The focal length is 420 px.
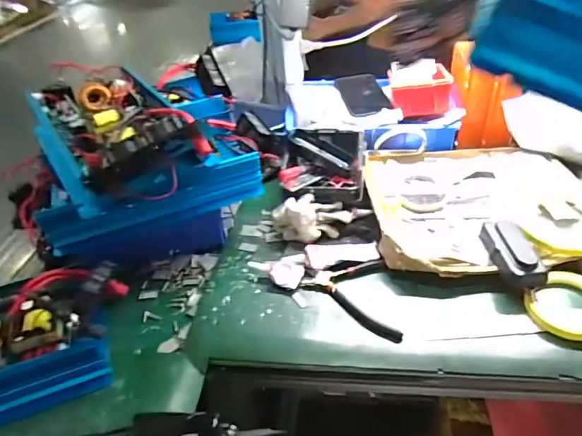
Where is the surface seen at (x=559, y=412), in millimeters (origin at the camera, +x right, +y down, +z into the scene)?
(618, 447, 935)

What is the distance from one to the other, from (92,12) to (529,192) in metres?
2.381

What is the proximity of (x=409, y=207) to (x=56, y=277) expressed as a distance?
0.464 m

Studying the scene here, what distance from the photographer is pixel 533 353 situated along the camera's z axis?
0.456m

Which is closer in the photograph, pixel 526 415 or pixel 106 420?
pixel 106 420

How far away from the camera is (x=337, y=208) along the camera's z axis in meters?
0.614

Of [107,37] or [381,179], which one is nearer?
[381,179]

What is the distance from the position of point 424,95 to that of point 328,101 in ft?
0.547

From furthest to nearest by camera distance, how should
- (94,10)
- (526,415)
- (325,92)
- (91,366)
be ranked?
(94,10) → (526,415) → (325,92) → (91,366)

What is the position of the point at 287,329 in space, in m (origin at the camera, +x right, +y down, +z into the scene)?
(-0.004, 0.133, 0.505)

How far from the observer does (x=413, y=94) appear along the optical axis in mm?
686

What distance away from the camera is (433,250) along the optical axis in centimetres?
53.7

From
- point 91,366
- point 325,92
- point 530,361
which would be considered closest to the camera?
point 530,361

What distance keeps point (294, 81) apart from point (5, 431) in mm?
667

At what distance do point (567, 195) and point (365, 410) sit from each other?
68.7 cm

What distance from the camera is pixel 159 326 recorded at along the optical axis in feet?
1.746

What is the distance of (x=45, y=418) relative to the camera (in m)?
0.442

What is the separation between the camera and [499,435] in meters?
0.985

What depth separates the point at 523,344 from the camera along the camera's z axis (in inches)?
18.47

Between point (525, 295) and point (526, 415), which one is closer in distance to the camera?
point (525, 295)

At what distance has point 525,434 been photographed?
3.153 feet

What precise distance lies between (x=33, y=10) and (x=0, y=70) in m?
0.338

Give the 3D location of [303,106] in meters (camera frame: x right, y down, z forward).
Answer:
(0.022, -0.195, 0.744)
